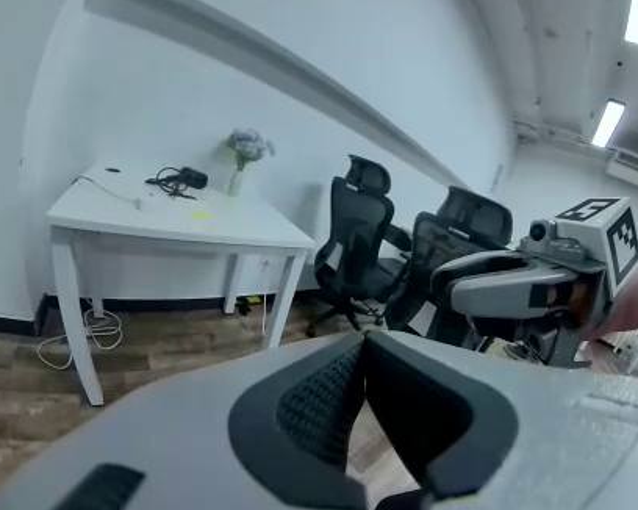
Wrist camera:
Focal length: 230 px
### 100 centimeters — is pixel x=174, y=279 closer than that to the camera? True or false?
False

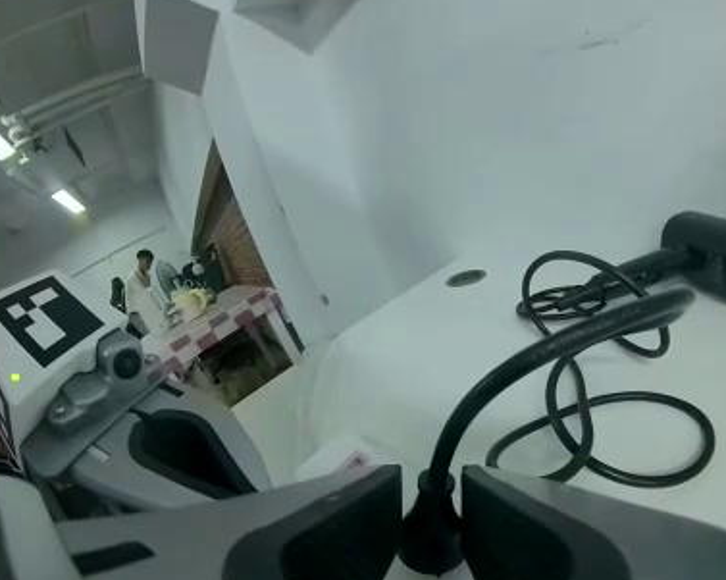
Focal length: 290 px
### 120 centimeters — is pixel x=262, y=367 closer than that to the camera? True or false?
False

